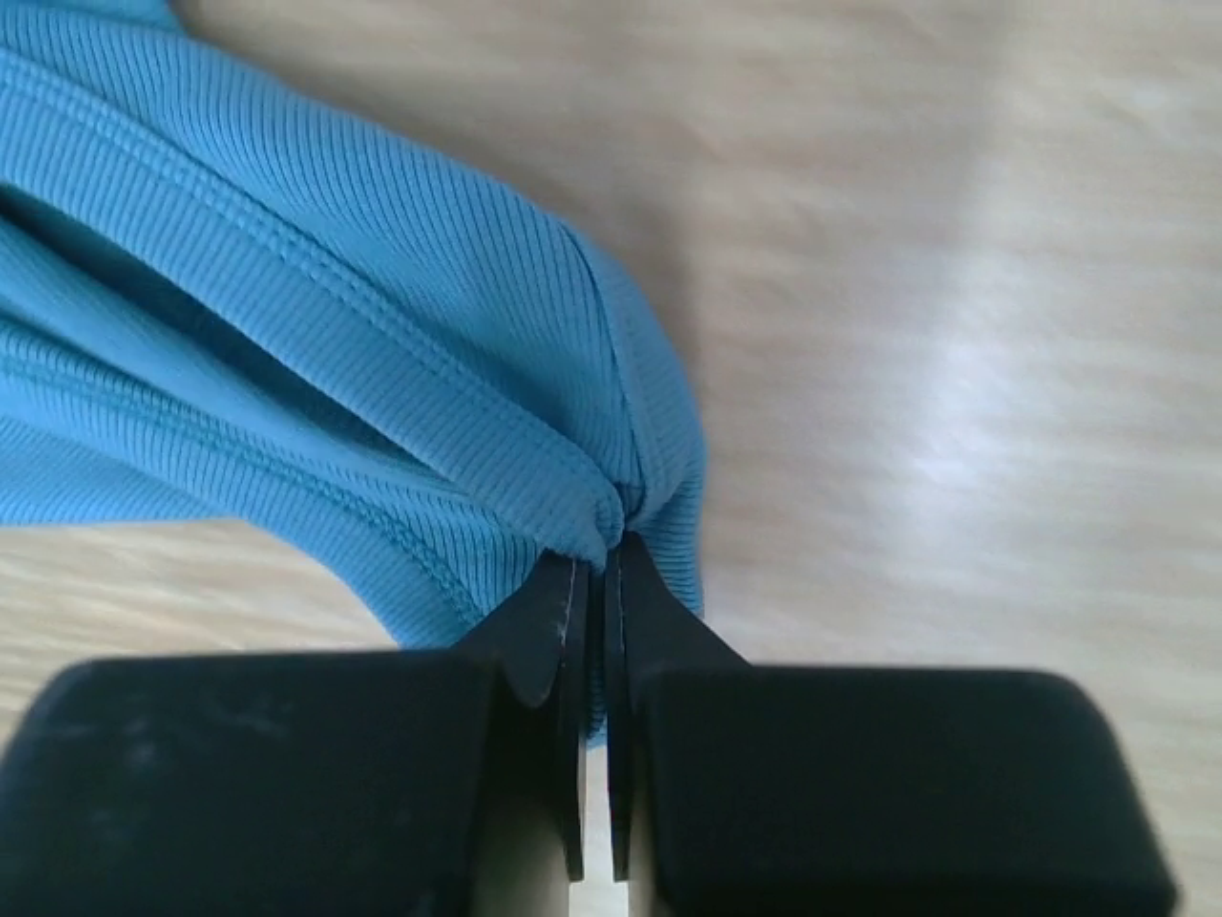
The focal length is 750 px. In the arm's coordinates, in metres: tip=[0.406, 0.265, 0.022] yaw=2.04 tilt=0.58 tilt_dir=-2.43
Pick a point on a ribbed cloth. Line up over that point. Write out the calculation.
Ribbed cloth: pixel (281, 319)
Going straight down, the gripper lands at: (602, 541)
Gap right in the picture ≈ -0.054 m
Gap up in the picture ≈ 0.045 m
Picture right, in the arm's axes = (cos(yaw), sin(yaw)) = (cos(2.04), sin(2.04)) = (-0.452, 0.892)
Picture up, in the arm's axes = (-sin(yaw), cos(yaw)) = (-0.892, -0.452)
Move = gap right · picture right + gap up · picture up = -0.054 · (-0.452, 0.892) + 0.045 · (-0.892, -0.452) = (-0.016, -0.069) m
Target = tip + move = (0.406, 0.265) + (-0.016, -0.069) = (0.390, 0.196) m
Length of the move = √((-0.016)² + (-0.069)²) = 0.071 m
Lined up before moving (within 0.02 m)? 0.071 ≥ 0.02, so no
